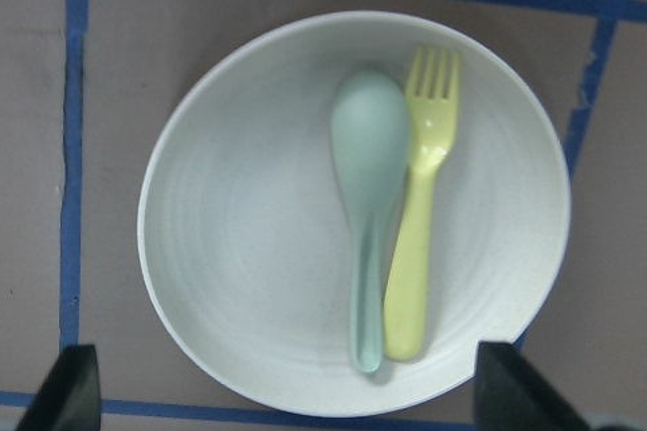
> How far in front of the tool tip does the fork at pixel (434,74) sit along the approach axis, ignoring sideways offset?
5.4 inches
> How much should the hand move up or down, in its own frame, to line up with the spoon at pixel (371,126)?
up: 1.8 inches
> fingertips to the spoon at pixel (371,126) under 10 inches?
yes
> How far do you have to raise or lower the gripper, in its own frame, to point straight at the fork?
up: 2.7 inches
